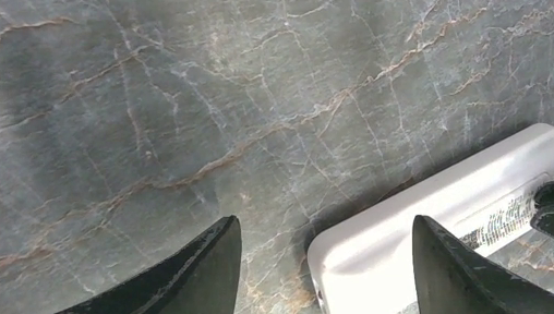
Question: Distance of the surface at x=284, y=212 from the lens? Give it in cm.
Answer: ~17.0 cm

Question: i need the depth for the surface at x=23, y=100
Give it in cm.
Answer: ~12.7 cm

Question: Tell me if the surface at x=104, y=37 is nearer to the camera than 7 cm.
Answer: no

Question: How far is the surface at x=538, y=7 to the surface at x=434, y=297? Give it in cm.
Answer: ~14.2 cm

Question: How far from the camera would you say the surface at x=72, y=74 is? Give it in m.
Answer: ~0.129 m

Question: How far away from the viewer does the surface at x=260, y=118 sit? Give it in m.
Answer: ~0.154 m

